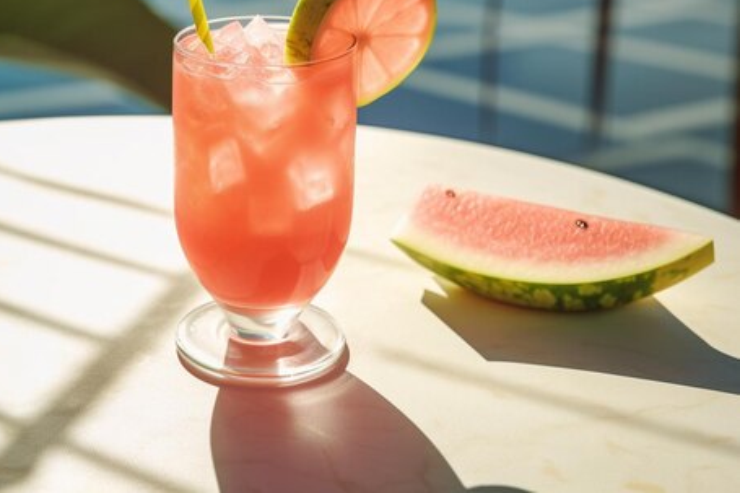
Operator: In this picture, how far from the camera is the green watermelon rind at [568, 292] (cm)?
Robot: Looks like 87.6cm.
Operator: Guess how far the glass rim is from the lens. In cm, please.
Robot: Estimated at 79.9cm.
Operator: What's the camera depth reading for the cocktail glass (cm)?
Robot: Its depth is about 81.5cm.
Operator: what is distance of the watermelon wedge to the camera
In cm, please.
Robot: That's 90.7cm.
